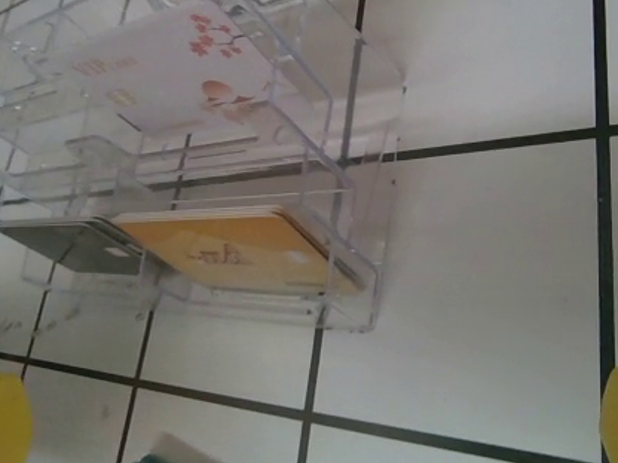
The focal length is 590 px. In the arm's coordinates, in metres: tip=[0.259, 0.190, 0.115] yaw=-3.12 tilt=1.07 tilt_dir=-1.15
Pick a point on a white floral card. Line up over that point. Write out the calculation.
White floral card: at (170, 67)
Spot straight below the gripper: (527, 436)
Gap right in the image: about -0.071 m
Gap up in the image: about 0.114 m
Image right, in the arm's axes = (cos(yaw), sin(yaw)) = (cos(-3.12), sin(-3.12)) = (-1.000, -0.022)
Image up, in the arm's axes = (-sin(yaw), cos(yaw)) = (0.022, -1.000)
Move = gap right * image right + gap up * image up = -0.071 * (-1.000, -0.022) + 0.114 * (0.022, -1.000) = (0.074, -0.112) m
Goal = tip + move = (0.259, 0.190) + (0.074, -0.112) = (0.333, 0.078) m
Distance to move = sqrt(0.074^2 + (-0.112)^2) = 0.134 m
Lined up before moving (within 0.02 m)? 0.134 >= 0.02, so no
